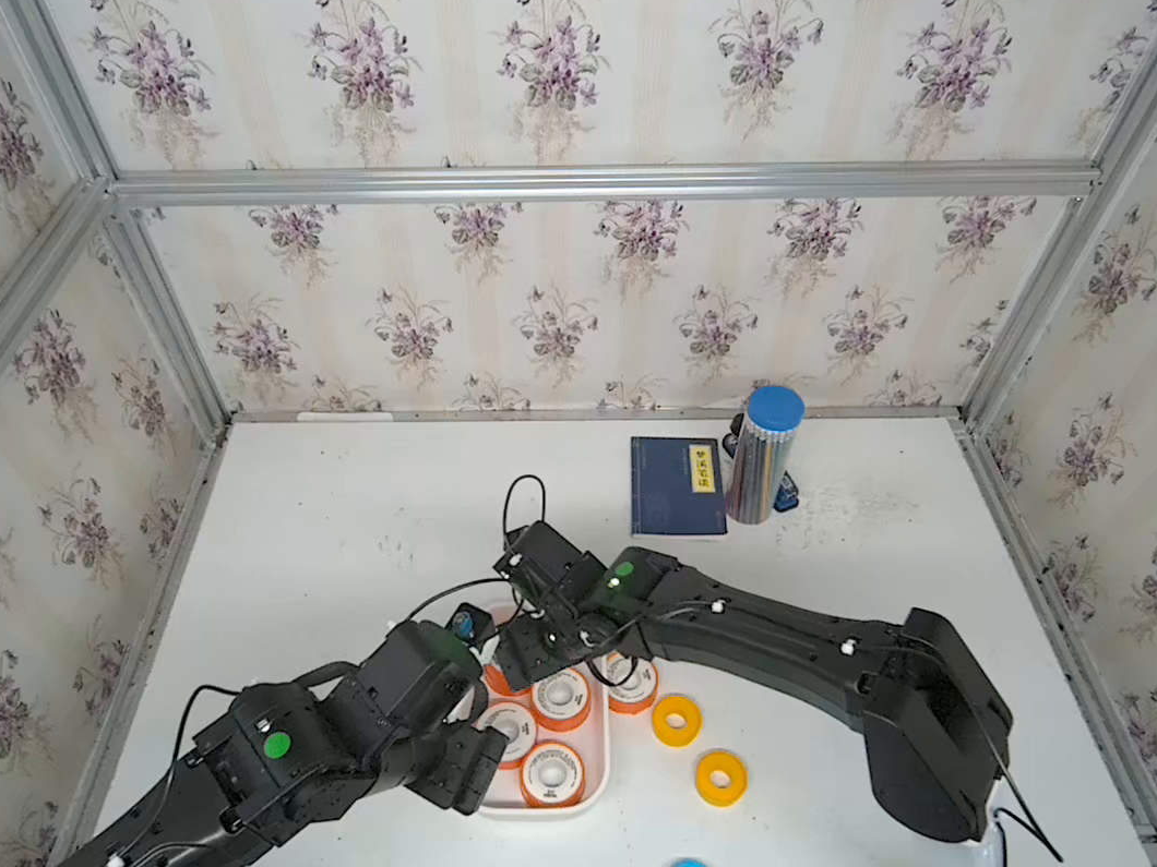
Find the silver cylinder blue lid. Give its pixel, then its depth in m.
(763, 465), 1.009 m
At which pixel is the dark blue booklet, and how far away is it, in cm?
(676, 482), 114.0 cm
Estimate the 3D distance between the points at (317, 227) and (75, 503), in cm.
44.9
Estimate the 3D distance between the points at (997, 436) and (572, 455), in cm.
66.6
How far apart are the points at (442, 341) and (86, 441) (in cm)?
47.7
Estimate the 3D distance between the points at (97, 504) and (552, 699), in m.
0.60
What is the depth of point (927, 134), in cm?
96.0
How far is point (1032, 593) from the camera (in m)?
1.06
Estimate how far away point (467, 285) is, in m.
1.11
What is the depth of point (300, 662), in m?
0.54
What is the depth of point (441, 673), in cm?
52.3
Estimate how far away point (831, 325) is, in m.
1.18
